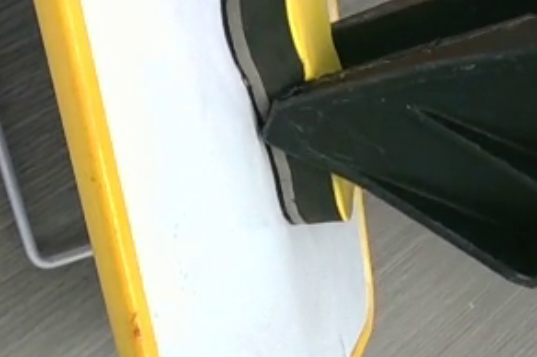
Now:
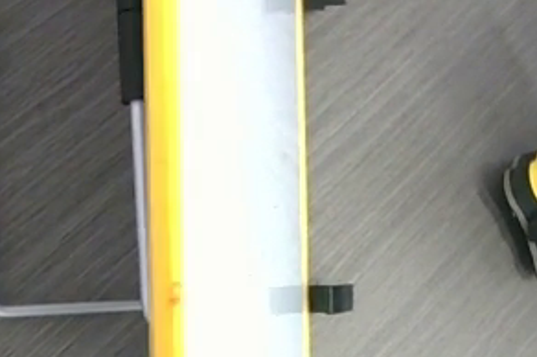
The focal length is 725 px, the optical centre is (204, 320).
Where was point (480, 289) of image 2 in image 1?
hidden
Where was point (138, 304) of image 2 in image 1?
hidden
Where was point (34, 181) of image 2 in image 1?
out of view
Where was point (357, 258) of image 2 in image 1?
hidden
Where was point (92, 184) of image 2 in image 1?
out of view
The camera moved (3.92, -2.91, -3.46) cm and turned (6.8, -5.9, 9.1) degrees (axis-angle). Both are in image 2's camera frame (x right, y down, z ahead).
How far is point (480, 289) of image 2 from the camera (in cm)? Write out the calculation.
Match in image 1: hidden, so can't triangulate
Depth by eye ~ 40.5 cm
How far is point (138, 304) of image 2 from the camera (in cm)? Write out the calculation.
Match in image 1: hidden, so can't triangulate
Depth by eye ~ 32.8 cm
